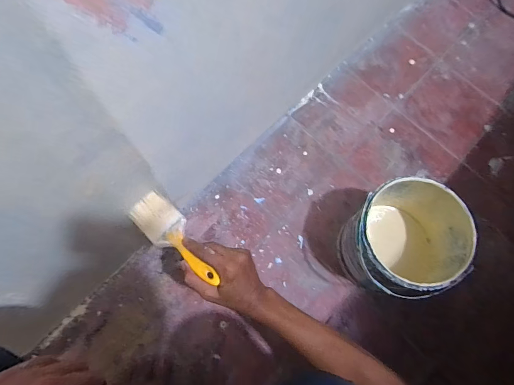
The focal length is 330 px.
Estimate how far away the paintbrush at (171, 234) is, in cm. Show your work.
Edges: (136, 202), (219, 285)
Actual span across the line of sight ≈ 17.4 cm
Apparent span = √((219 - 136)² + (285 - 202)²) = 117 px
Distance from the camera = focal length · actual span / apparent span = 330 · 17.4 / 117 = 49.1 cm
